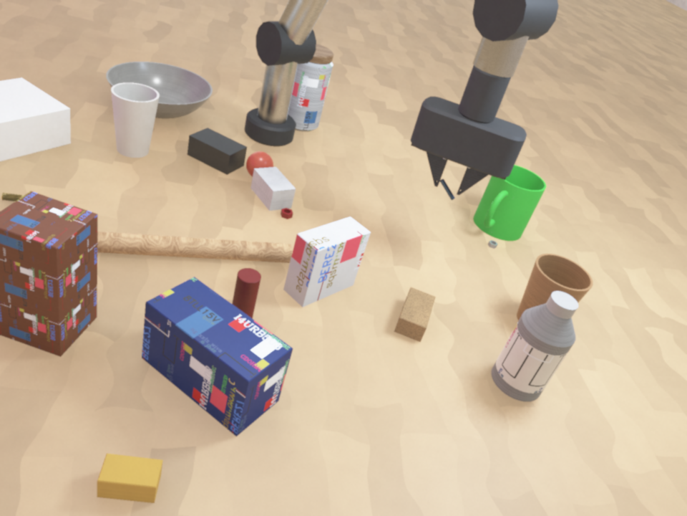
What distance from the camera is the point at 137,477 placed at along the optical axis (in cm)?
47.5

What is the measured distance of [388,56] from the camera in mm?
1647

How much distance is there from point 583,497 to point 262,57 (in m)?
0.775

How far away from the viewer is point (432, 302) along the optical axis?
754mm

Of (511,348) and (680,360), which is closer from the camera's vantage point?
(511,348)

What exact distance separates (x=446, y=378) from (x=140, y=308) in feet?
1.156

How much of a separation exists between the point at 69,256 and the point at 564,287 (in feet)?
1.832

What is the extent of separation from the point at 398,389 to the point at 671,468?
31.6 cm

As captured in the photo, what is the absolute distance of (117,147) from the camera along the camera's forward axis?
0.901 m

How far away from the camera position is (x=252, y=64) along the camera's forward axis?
1.345 m

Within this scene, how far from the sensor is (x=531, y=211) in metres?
0.957

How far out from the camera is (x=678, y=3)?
4.620 m

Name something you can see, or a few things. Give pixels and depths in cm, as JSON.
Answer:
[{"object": "bottle", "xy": [536, 348], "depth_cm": 64.5}, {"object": "cup", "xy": [134, 117], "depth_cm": 85.8}]

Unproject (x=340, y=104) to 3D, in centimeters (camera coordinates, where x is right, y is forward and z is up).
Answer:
(-0.7, 128.1, 32.9)

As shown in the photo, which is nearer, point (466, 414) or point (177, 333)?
point (177, 333)

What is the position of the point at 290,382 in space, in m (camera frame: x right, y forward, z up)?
(-0.056, 0.624, -0.130)

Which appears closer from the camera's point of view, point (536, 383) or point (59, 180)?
point (536, 383)

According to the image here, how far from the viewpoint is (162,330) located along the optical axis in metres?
0.560
